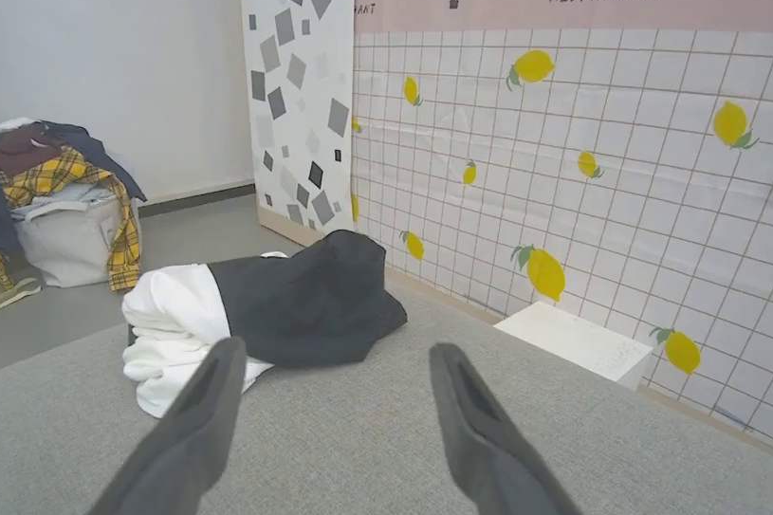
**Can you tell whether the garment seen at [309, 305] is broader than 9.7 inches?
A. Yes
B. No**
B

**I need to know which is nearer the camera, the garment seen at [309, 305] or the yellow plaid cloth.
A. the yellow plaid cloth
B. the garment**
B

